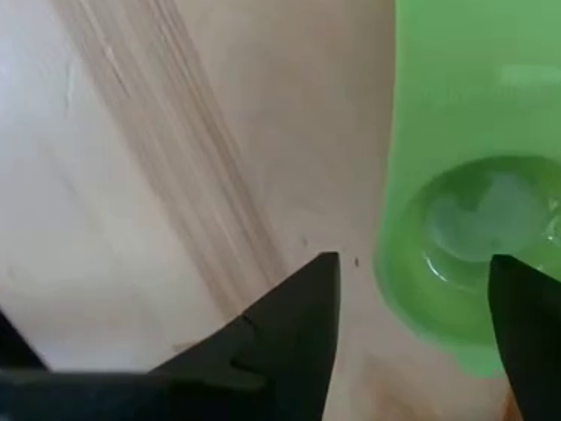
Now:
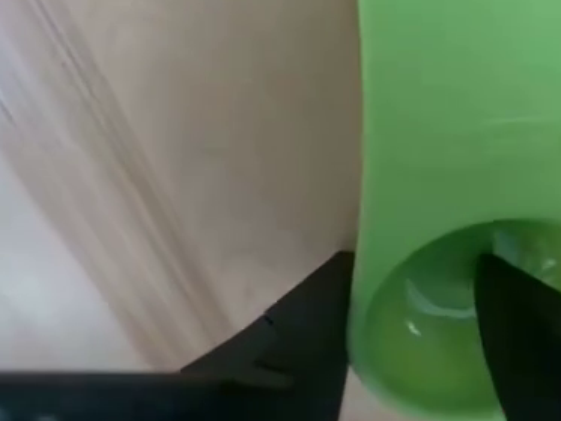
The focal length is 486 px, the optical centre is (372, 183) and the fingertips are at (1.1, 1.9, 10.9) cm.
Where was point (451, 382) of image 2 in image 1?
[462, 319]
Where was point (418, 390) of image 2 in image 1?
[435, 320]
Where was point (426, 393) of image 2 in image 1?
[441, 323]
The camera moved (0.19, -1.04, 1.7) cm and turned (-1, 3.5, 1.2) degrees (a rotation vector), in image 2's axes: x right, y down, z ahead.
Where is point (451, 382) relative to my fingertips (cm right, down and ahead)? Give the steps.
Same point in image 1: (462, 319)
Lens distortion: small
Corrected for the turn = (462, 319) rotated by (1, -3.5, -1.2) degrees = (434, 307)
Disparity in y = 307 − 382 = -75 px
Pixels from centre = 307 − 183 = 124 px
Depth = (focal length × move down − pixels from centre × move ahead) / disparity = (486 × (-1.04) − 124 × 1.7) / (-75) = (-505.44 − 210.8) / (-75) = -716.24 / (-75) = 9.5 cm
Right of the camera = (x − centre x) × depth / focal length = (451 − 372) × 9.5 / 486 = 1.5 cm
Down from the camera = (y − centre y) × depth / focal length = (382 − 183) × 9.5 / 486 = 3.9 cm
Offset = (right, down, depth) − fingertips = (1.5, 3.9, 9.5) − (1.1, 1.9, 10.9) = (0.4, 2.0, -1.4) cm
Between the fingers? maybe
